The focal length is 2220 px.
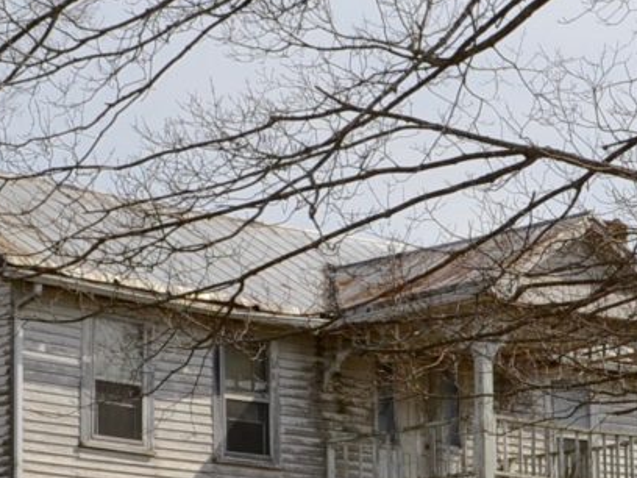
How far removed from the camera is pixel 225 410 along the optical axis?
75.2 ft

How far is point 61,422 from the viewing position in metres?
21.4

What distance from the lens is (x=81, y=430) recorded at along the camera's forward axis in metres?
21.5

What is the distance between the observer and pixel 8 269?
10.2 m

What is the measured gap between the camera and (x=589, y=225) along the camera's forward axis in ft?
29.2

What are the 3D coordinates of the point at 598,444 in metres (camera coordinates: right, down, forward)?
(3.10, 2.27, 24.39)

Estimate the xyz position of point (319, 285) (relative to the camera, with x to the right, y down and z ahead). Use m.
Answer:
(0.01, 0.51, 24.45)

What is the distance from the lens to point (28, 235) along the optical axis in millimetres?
21980

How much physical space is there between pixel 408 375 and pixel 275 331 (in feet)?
2.67

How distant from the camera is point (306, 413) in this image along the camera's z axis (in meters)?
23.7

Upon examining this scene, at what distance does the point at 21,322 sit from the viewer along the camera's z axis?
21158mm

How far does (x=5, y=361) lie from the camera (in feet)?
69.4

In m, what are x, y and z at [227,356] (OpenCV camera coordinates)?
(-0.95, 1.24, 23.25)
